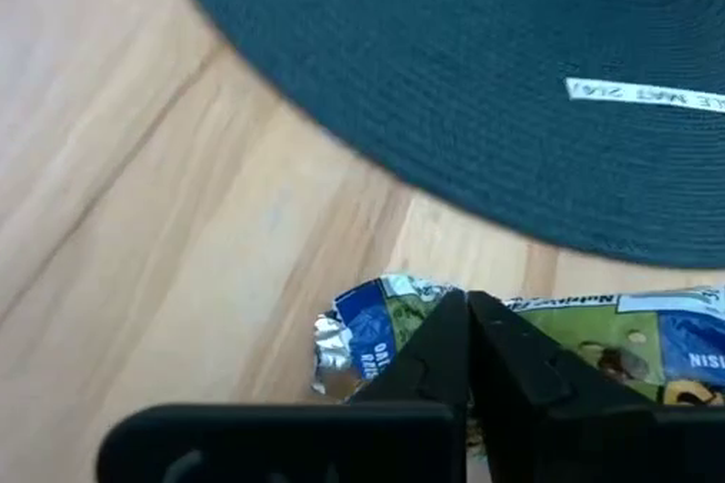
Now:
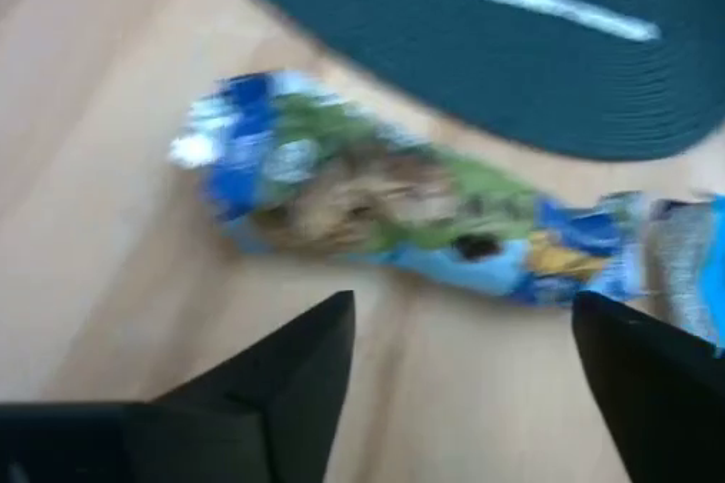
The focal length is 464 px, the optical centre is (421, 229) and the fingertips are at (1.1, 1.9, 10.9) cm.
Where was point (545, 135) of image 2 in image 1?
[654, 249]
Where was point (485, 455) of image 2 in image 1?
out of view
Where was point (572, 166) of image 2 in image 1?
[695, 279]
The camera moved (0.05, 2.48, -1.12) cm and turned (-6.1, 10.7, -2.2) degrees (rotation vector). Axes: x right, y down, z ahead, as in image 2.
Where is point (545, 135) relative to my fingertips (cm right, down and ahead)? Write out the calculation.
Same point in image 1: (654, 249)
Lens distortion: small
Corrected for the turn = (654, 249) rotated by (6.1, -10.7, 2.2) degrees = (554, 206)
Disparity in y = 206 - 135 = 71 px
Pixels from centre = 206 - 229 = -23 px
Depth = (focal length * move down - pixels from centre * move ahead) / disparity = (464 * 2.48 - (-23) * (-1.12)) / 71 = (1150.72 - 25.76) / 71 = 1124.96 / 71 = 15.8 cm
Right of the camera = (x - centre x) * depth / focal length = (545 - 421) * 15.8 / 464 = 4.2 cm
Down from the camera = (y - centre y) * depth / focal length = (135 - 229) * 15.8 / 464 = -3.2 cm
From the fingertips = (right, down, depth) - fingertips = (4.2, -3.2, 15.8) - (1.1, 1.9, 10.9) = (3.1, -5.1, 4.9) cm
Between the fingers? no
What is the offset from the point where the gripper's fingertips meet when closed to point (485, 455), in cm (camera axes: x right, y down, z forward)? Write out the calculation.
Same point in image 1: out of view, so can't triangulate
Depth by eye: about 11.8 cm
Right of the camera = (x - centre x) * depth / focal length = (485 - 421) * 11.8 / 464 = 1.6 cm
Down from the camera = (y - centre y) * depth / focal length = (455 - 229) * 11.8 / 464 = 5.7 cm
From the fingertips = (right, down, depth) - fingertips = (1.6, 5.7, 11.8) - (1.1, 1.9, 10.9) = (0.5, 3.8, 0.9) cm
Between the fingers? no
